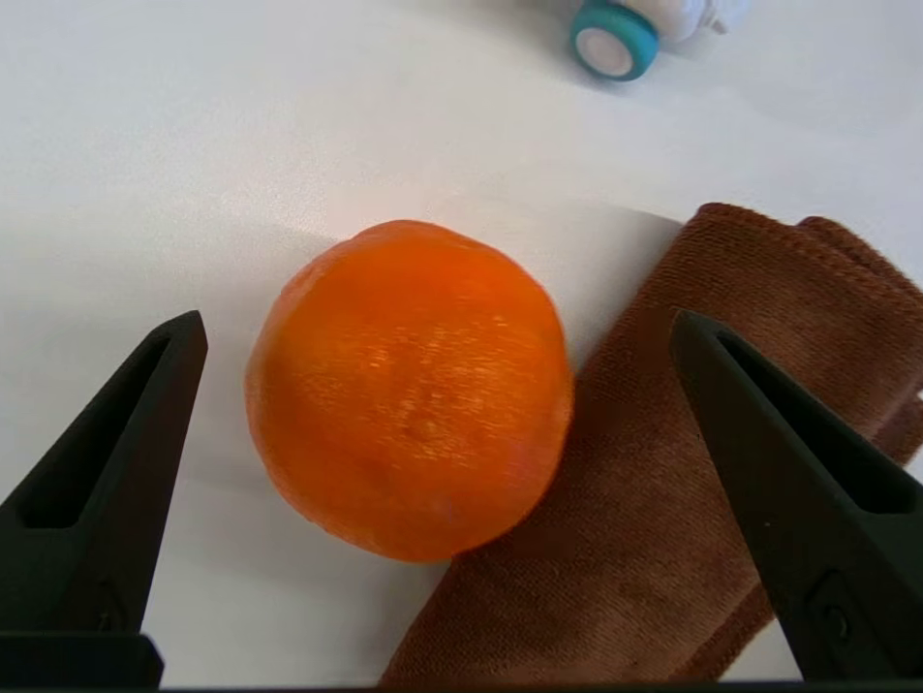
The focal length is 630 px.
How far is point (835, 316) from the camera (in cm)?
15.0
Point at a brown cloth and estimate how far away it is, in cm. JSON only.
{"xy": [610, 594], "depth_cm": 15.8}
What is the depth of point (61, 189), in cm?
17.1
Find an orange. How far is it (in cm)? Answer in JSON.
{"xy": [409, 389], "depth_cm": 11.3}
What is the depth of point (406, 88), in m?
0.178
